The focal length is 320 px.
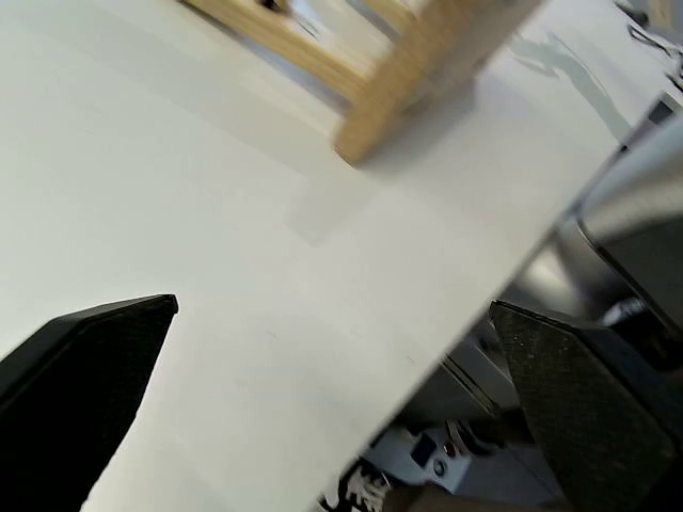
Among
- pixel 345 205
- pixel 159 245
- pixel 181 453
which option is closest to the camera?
pixel 181 453

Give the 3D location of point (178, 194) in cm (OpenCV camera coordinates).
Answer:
(-9.1, -4.7, 18.2)

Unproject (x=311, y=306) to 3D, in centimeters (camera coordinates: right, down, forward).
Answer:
(-1.7, 1.5, 17.9)

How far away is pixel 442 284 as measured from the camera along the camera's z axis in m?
0.22

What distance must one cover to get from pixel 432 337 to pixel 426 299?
0.03 metres

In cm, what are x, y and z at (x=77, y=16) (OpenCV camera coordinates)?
(-17.6, -17.6, 21.1)

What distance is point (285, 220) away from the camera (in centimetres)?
19.8

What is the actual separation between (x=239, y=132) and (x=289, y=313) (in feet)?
0.42

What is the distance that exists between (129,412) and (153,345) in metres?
0.02

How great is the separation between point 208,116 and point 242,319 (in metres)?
0.14

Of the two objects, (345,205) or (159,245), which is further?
(345,205)

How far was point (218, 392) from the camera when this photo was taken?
0.14 metres

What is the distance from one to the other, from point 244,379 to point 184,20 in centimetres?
26.6

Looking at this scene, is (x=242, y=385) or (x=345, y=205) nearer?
(x=242, y=385)

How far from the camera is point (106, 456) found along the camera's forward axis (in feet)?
0.23

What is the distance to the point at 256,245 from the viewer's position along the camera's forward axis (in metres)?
0.18

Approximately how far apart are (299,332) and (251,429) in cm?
5.0

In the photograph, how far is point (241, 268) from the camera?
17.4 centimetres

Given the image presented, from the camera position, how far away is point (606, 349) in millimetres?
62

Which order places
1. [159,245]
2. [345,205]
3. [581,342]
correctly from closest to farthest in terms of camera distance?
1. [581,342]
2. [159,245]
3. [345,205]

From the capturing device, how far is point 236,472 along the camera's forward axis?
5.27 inches

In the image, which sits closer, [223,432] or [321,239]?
[223,432]

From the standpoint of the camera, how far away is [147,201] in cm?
17.7
